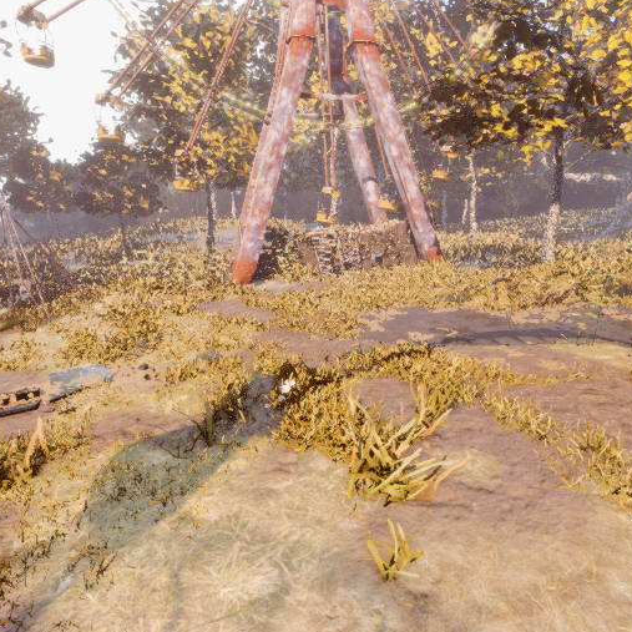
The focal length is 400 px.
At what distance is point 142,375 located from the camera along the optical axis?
435 inches

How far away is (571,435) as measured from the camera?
7.00 m

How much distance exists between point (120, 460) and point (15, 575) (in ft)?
7.91

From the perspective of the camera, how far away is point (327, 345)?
1315 centimetres

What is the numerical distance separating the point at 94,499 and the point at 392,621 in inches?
185

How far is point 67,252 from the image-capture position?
1833 inches

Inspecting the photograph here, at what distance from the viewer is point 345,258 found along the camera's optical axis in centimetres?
3189

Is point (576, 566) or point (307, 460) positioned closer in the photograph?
point (576, 566)

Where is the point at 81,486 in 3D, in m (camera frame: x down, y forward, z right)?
(2.78, 6.40, -3.78)

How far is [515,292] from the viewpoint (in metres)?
20.5

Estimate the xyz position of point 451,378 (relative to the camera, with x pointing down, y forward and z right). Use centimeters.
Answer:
(149, 919, 320)

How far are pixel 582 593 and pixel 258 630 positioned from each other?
347cm

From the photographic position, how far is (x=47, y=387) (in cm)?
1132

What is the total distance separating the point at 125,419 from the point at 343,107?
1282 inches

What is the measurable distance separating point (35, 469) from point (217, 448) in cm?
312

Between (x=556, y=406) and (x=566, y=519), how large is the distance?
359 cm

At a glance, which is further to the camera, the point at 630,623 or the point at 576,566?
the point at 576,566

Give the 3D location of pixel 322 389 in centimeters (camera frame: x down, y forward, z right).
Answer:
(170, 898, 15)

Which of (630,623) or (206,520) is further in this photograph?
(206,520)

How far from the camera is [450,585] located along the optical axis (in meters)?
4.23

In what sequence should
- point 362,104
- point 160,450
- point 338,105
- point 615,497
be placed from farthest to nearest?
point 362,104
point 338,105
point 160,450
point 615,497

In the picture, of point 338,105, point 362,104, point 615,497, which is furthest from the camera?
point 362,104

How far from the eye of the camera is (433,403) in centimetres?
790
